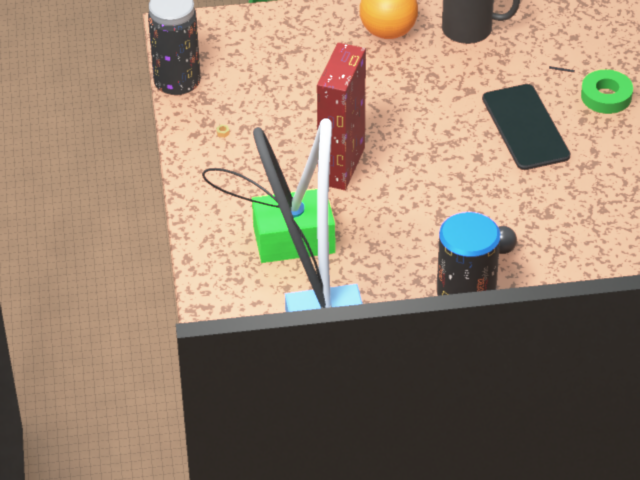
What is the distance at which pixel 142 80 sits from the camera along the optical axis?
423.0 cm

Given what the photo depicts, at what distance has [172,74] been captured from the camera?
2809 mm

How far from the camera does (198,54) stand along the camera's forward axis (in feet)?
9.249

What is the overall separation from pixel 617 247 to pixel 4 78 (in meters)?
1.930

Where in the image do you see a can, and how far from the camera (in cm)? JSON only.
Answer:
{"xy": [467, 254], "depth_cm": 248.3}

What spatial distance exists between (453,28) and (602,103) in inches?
9.72

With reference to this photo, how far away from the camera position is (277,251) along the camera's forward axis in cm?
261.0

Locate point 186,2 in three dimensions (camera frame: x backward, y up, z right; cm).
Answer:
(-276.3, 31.6, -17.8)

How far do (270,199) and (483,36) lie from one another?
1.556ft

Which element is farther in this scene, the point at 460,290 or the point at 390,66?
the point at 390,66

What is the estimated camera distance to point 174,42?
2768mm

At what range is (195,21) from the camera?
277.2cm

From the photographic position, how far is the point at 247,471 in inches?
90.66

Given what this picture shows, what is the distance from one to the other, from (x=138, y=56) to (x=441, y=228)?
188.1 cm

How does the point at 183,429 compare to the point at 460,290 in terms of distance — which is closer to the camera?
the point at 460,290

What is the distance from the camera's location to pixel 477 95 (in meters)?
2.838

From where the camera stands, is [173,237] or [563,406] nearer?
[563,406]

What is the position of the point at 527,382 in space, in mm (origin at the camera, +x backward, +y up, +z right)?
(-2256, -155, 226)
